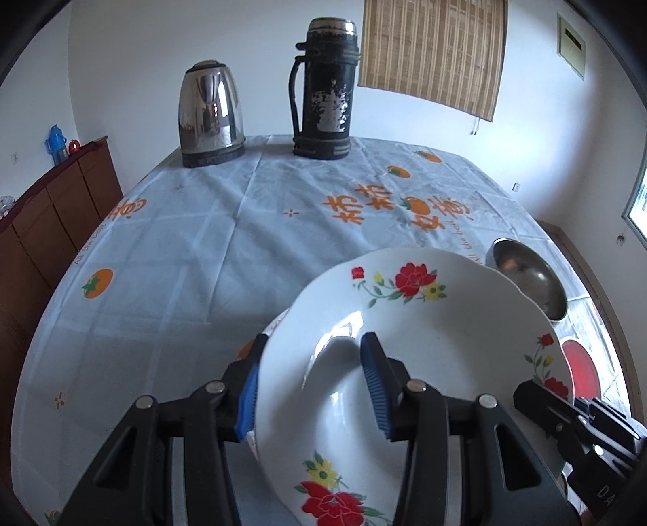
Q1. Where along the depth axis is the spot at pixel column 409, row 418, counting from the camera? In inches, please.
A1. 2.6

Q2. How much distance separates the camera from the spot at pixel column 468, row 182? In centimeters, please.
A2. 51.0

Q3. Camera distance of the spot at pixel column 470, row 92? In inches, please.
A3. 48.6

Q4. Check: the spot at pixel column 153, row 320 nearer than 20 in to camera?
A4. yes

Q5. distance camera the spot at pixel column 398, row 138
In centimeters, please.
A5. 160.3

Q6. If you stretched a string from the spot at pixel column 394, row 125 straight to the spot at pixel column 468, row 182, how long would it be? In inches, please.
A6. 54.0

